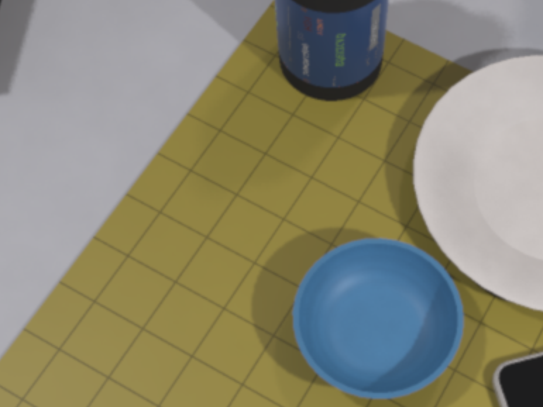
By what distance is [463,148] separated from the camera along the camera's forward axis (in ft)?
1.784

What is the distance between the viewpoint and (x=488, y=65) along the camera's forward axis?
0.559 meters

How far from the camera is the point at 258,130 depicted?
567mm

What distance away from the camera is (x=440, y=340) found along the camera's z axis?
48.8 cm

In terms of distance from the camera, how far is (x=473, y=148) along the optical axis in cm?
54.6

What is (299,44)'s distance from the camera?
53.4cm

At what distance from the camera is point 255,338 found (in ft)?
1.660
